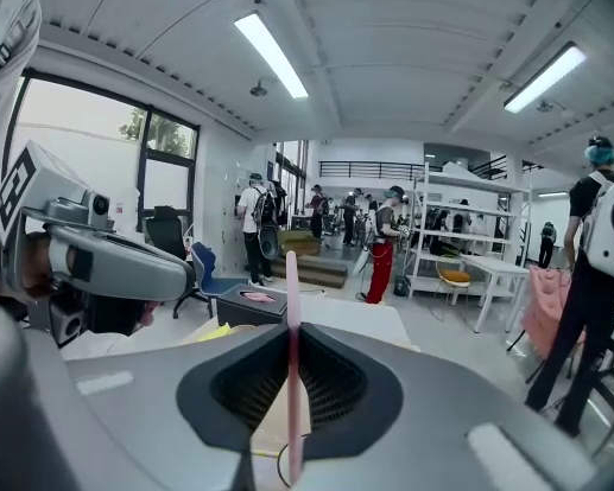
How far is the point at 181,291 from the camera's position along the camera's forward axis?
0.101m

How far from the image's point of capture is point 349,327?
0.545 meters

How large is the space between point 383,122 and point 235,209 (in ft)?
9.992

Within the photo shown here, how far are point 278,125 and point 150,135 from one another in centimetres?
236.3

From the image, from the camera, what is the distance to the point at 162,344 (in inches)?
48.08

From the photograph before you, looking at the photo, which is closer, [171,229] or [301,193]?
[171,229]

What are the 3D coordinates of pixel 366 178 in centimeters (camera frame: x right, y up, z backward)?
(154.0, 171.7, -437.3)

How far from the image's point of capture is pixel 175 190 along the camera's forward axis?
8.040 feet

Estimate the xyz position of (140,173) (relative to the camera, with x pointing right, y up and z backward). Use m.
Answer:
(-2.232, 0.960, -1.772)

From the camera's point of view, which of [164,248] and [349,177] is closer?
[164,248]

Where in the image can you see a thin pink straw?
[292, 295]

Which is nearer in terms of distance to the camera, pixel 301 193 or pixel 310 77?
pixel 310 77

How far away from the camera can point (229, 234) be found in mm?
2823

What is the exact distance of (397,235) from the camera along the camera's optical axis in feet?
6.641

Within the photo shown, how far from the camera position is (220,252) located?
2.702 metres

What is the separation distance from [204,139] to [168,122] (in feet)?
2.178

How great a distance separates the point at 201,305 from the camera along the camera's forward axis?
194.6cm

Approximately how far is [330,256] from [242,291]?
3215 mm
